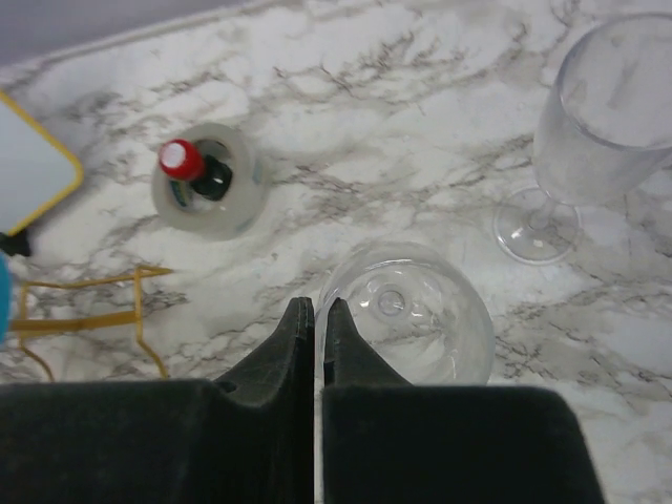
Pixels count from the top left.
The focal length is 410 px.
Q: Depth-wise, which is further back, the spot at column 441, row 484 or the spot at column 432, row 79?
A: the spot at column 432, row 79
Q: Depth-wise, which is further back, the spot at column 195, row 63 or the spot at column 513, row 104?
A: the spot at column 195, row 63
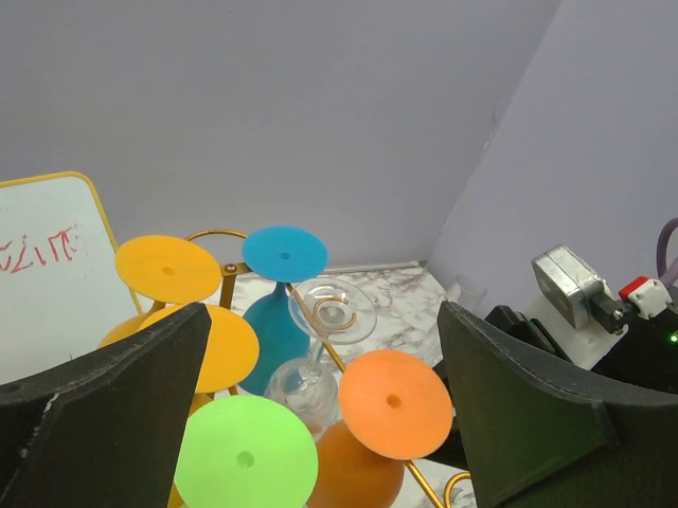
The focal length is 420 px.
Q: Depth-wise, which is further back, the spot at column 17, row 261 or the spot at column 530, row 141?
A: the spot at column 530, row 141
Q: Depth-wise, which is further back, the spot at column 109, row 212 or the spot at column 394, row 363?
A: the spot at column 109, row 212
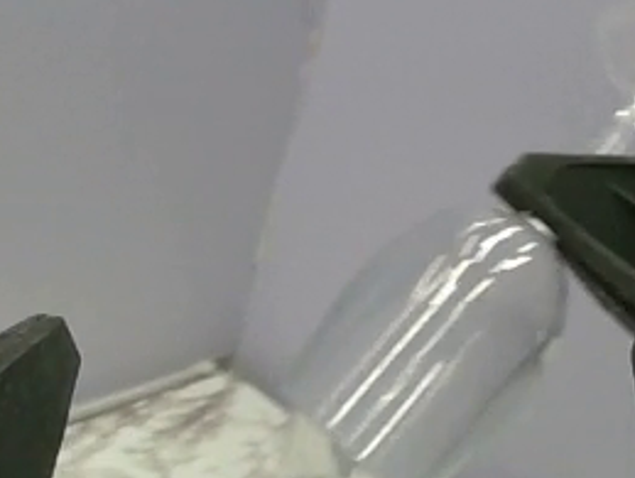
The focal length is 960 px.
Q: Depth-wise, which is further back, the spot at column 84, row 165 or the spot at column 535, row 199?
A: the spot at column 84, row 165
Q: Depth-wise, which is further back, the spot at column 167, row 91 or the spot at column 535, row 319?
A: the spot at column 167, row 91
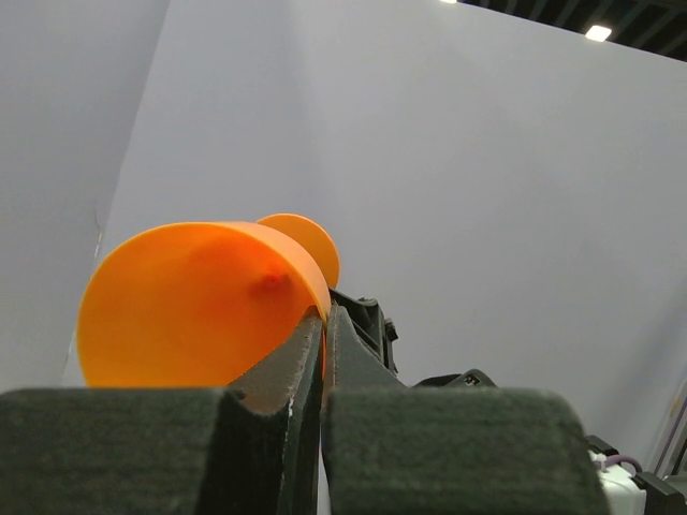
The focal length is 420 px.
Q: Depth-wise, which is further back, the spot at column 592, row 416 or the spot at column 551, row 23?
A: the spot at column 551, row 23
